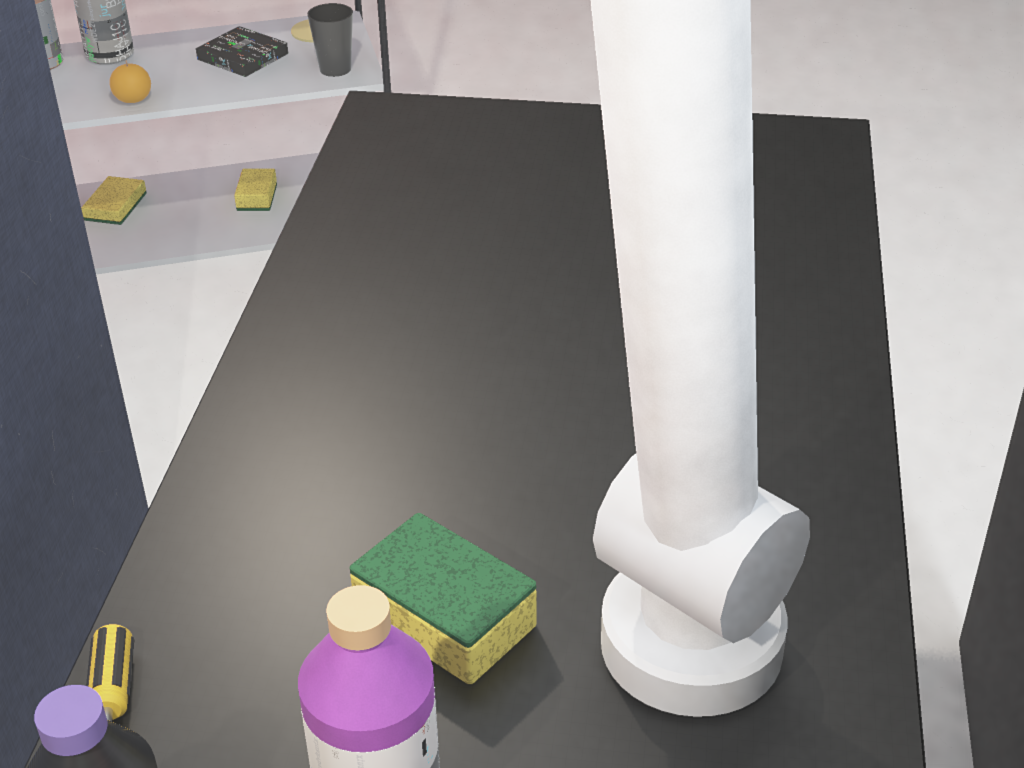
### The sponge near (449, 595): how much farther than the bottle near (368, 690), in mm? Roughly is fine.
173 mm.

### how far is it the sponge near (449, 595) to the bottle near (368, 690)
(Unit: mm) Roughly is fine.
177 mm.

### whats closer to the camera the surface at (760, 83) or the surface at (772, 672)
The surface at (772, 672).

### Of the screwdriver near (111, 668) and the surface at (253, 294), which sits deeper in the scene?
The surface at (253, 294).

### How far from the camera would you say the surface at (734, 584) is, in mm? Roughly is fine.
799 mm.

### How far into the scene is the surface at (228, 533), counting from the camera, in mm? Roughly is fine.
995 mm.

### Which one is closer up, the surface at (766, 40) or the surface at (576, 622)?
The surface at (576, 622).

### Could you work out the distance between the screwdriver near (111, 668) and the surface at (760, 83), in mm? Roughly is fine.
2375 mm.

